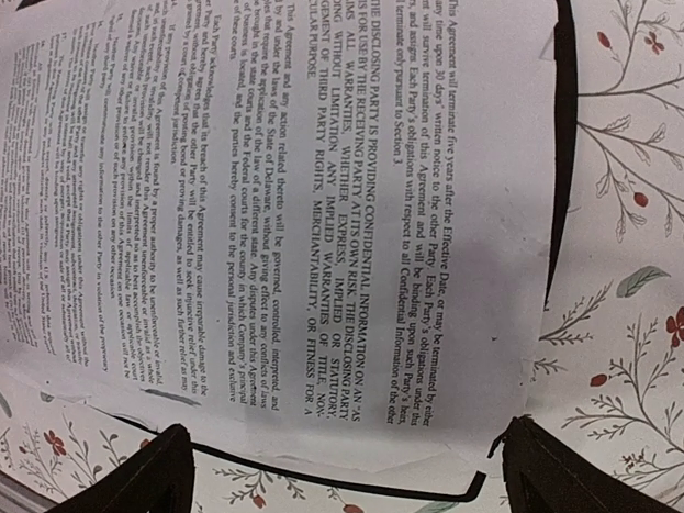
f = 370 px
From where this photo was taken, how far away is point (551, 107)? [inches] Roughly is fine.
4 in.
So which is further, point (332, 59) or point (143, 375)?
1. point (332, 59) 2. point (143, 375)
2.
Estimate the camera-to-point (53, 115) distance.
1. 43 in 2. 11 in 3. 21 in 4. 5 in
4.
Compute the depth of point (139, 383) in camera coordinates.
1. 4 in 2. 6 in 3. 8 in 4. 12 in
2.
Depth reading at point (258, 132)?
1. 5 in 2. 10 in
1.
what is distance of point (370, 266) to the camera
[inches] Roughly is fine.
5 in.
